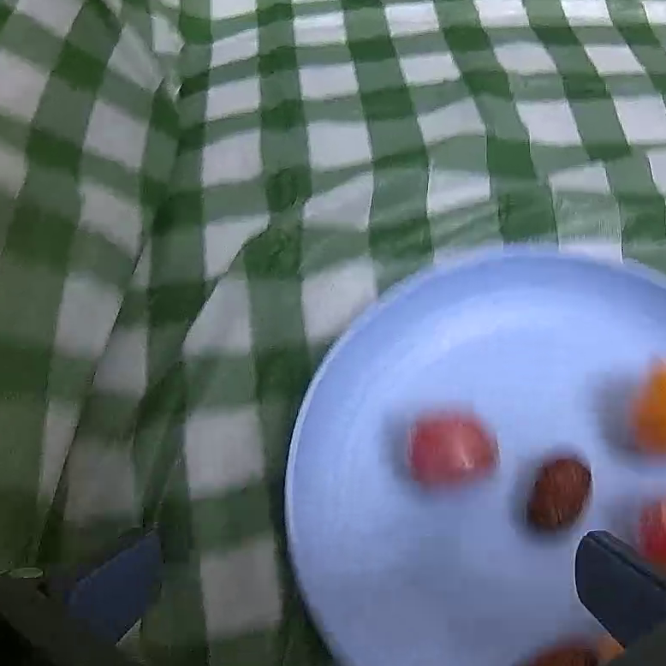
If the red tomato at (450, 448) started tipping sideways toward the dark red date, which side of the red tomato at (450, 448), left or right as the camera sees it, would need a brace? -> Right
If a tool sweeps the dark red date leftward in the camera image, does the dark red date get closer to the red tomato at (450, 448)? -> Yes
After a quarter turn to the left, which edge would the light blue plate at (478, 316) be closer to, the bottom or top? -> Top
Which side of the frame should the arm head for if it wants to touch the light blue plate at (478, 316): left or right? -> Right
